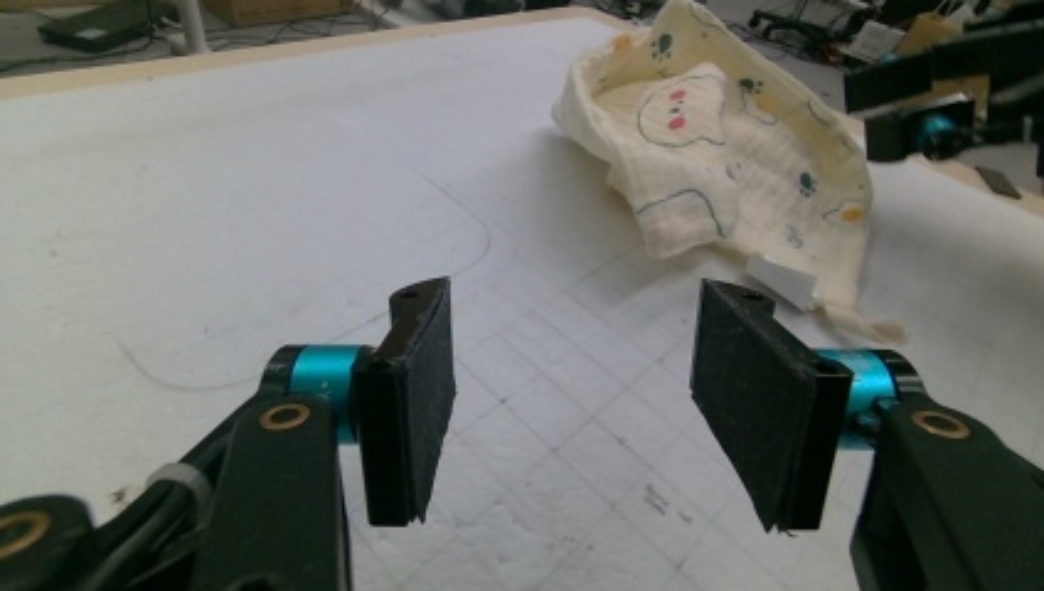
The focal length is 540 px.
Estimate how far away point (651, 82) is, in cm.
30.6
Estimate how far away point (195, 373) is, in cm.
16.8
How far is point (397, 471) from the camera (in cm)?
7.3
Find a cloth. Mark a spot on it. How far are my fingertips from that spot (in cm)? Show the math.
Where the fingertips would meet: pixel (567, 331), depth ≈ 11.4 cm
Cloth: pixel (737, 148), depth ≈ 29.5 cm
Forward = object depth − fingertip depth = 29.5 − 11.4 = 18.1 cm
Right of the fingertips ≈ 10.9 cm
Down from the fingertips ≈ -8.9 cm
Total distance = √(forward² + right² + down²) = √(18.1² + 10.9² + (-8.9)²) = 22.9 cm
